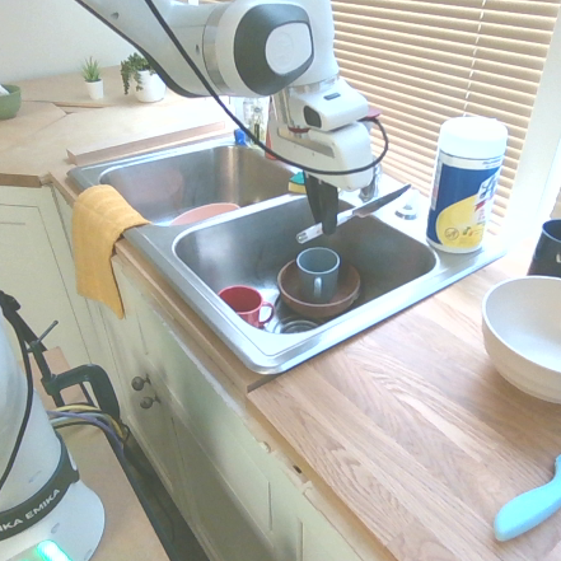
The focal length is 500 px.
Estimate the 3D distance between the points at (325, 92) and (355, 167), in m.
0.096
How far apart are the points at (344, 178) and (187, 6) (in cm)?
25.5
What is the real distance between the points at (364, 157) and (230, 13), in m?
0.213
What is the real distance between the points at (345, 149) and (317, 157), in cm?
6.7
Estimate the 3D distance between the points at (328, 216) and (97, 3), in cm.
37.9
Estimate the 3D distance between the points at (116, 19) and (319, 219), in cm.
36.2
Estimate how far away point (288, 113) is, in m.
0.615
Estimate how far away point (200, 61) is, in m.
0.528
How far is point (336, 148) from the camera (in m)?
0.586
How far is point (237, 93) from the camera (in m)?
0.539
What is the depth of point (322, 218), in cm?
72.4
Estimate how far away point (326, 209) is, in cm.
70.9
